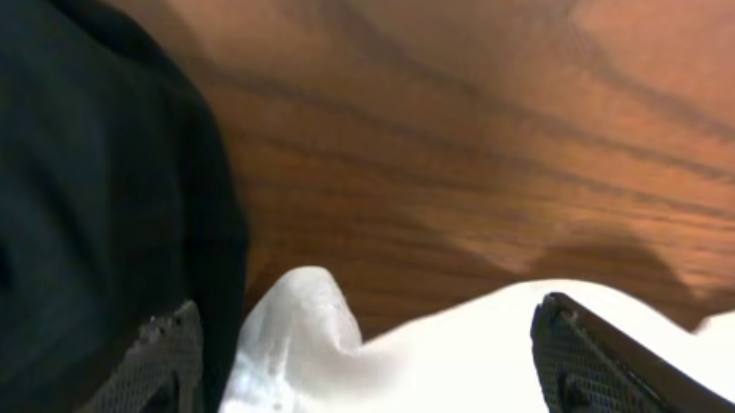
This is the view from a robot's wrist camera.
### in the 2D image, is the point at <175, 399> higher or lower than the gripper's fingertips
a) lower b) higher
a) lower

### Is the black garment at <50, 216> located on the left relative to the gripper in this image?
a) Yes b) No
a) Yes

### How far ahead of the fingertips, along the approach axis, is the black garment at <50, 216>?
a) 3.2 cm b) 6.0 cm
a) 3.2 cm

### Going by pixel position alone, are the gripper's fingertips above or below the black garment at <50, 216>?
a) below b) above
a) below

